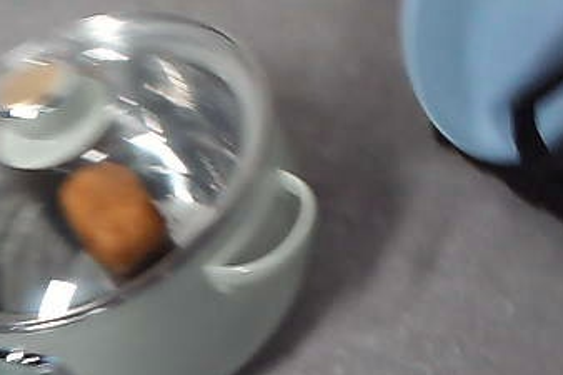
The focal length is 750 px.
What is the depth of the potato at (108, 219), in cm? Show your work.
Physical size ≈ 5.3 cm
Edges: (79, 239), (149, 194)
Size in pixels = √((149 − 79)² + (239 − 194)²) = 83 px
Distance from the camera = focal length × physical size ÷ size in pixels = 750 × 5.3 ÷ 83 = 47.9 cm
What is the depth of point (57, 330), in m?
0.379
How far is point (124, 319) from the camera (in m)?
0.381
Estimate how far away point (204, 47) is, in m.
0.480
